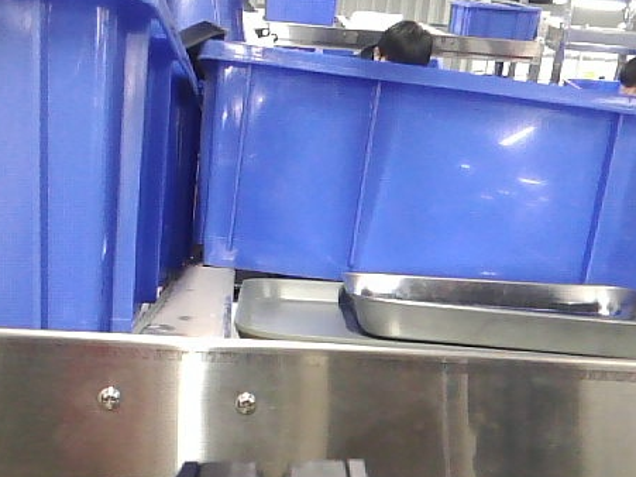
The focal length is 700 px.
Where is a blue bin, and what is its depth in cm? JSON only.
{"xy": [429, 171], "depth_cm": 55.1}
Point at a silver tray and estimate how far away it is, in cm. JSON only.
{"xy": [621, 328], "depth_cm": 43.0}
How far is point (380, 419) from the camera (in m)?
0.302
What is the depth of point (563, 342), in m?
0.428
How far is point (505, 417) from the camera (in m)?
0.306
